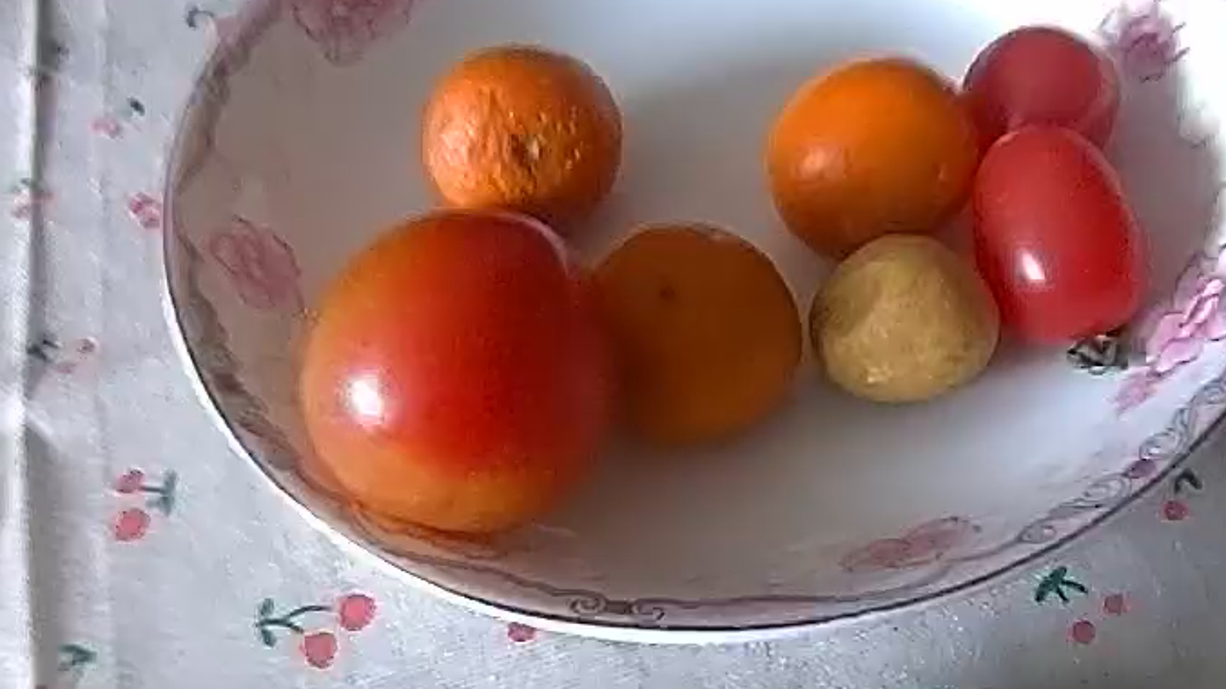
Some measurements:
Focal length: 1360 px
Q1. The direction from the white flowered bowl at column 681, row 606 to the big tomato at column 454, row 374 in the image: down or up?
A1. up

Q2. Keeping the white flowered bowl at column 681, row 606 where it is, which way must the big tomato at column 454, row 374 be moved to reach it, right or left?
A2. right

Q3. From what you can see, is the big tomato at column 454, row 374 narrow enough to fit between fingers opened to 2 centimetres? True or false?
A3. false

